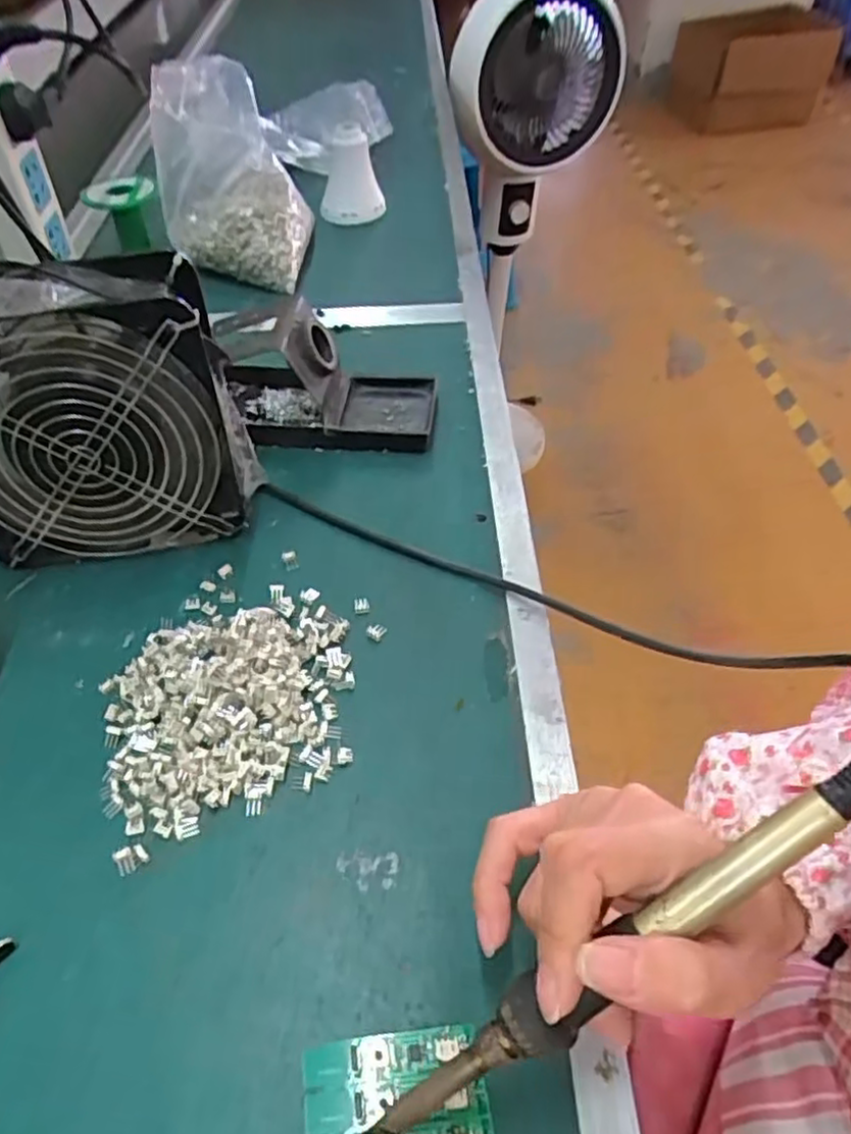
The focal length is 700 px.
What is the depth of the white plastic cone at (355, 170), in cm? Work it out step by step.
Edges: (353, 124), (353, 226)
True span ≈ 10.3 cm
Span in the image = 226 − 124 = 102 px
Distance = focal length × true span ÷ span in the image = 700 × 10.3 ÷ 102 = 70.7 cm
